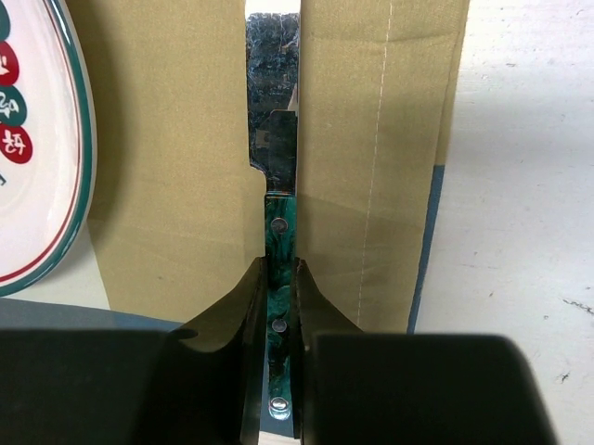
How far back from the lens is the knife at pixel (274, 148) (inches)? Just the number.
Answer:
5.2
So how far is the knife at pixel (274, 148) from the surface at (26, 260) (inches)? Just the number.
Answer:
5.1
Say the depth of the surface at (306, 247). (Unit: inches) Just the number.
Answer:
6.1
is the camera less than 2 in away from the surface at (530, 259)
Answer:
No
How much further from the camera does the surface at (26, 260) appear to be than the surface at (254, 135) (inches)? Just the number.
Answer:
1.4
